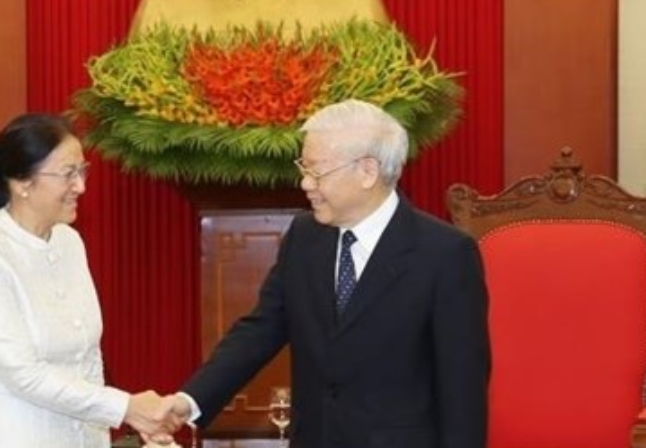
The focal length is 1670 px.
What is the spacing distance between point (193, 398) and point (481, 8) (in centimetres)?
406

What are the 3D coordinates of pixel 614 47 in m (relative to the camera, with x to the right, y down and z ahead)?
(1.18, -0.71, 6.78)

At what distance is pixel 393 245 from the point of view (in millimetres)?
2844

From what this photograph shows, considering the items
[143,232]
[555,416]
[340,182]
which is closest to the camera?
[340,182]

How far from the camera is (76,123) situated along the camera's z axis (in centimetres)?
617

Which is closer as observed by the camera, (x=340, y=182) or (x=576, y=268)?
(x=340, y=182)

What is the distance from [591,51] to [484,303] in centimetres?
404

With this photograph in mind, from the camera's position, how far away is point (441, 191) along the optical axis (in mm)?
6862

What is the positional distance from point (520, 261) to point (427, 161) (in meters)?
2.45

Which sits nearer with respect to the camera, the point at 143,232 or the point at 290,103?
the point at 290,103

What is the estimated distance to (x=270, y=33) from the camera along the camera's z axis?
510 cm

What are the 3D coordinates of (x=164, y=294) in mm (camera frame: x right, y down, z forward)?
(-664, 295, 6970)

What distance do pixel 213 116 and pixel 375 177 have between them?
1871 millimetres

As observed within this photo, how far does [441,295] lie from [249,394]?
217cm

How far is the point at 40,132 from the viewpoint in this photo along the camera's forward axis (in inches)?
113

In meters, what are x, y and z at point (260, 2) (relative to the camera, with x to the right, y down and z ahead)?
(-0.24, -0.83, 6.24)

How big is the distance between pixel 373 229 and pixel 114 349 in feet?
13.9

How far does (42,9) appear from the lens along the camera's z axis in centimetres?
689

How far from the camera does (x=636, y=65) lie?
7.04 metres

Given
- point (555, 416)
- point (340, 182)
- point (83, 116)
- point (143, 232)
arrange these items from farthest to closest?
point (143, 232) → point (83, 116) → point (555, 416) → point (340, 182)

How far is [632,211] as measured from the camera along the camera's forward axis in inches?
172

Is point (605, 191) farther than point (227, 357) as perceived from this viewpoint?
Yes

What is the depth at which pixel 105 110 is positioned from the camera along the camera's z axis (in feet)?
16.2
